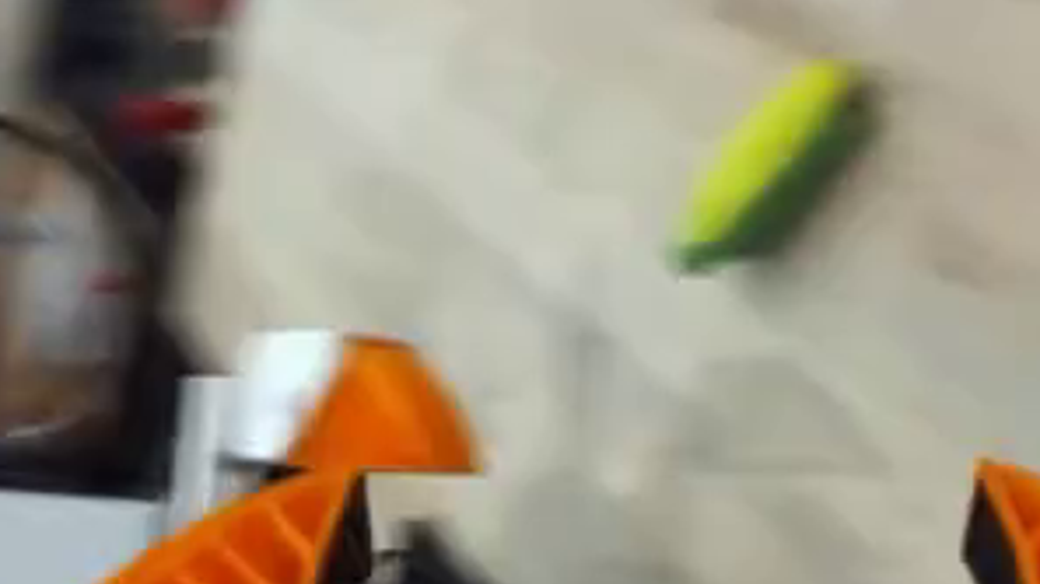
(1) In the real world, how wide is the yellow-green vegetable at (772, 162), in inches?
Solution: Approximately 1.6 in.
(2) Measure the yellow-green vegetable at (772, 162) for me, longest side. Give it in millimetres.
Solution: Somewhere around 92 mm.
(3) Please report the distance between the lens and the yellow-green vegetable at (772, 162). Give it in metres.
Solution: Roughly 0.443 m from the viewpoint.
